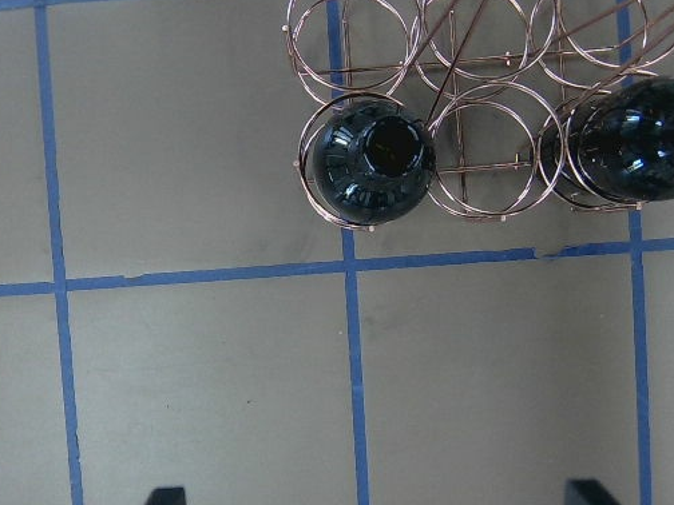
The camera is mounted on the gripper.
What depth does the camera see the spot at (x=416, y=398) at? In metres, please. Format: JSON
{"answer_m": 0.522}
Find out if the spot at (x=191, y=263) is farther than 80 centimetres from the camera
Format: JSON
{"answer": false}
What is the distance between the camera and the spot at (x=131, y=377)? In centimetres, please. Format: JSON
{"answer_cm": 52.2}
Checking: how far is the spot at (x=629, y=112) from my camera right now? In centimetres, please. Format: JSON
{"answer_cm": 35.4}
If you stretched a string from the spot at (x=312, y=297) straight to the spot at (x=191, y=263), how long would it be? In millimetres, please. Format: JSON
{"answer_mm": 105}
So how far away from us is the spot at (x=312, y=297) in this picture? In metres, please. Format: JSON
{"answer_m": 0.520}
